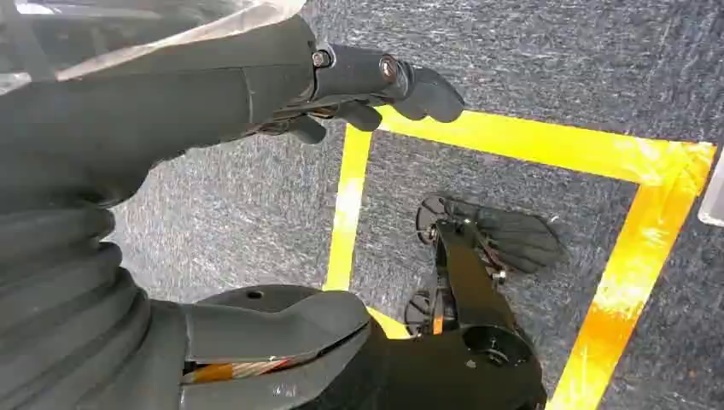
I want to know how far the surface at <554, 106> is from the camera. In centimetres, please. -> 53.1 centimetres
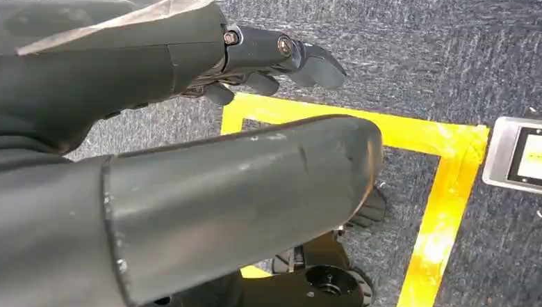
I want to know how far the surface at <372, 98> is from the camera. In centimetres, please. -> 58.8 centimetres
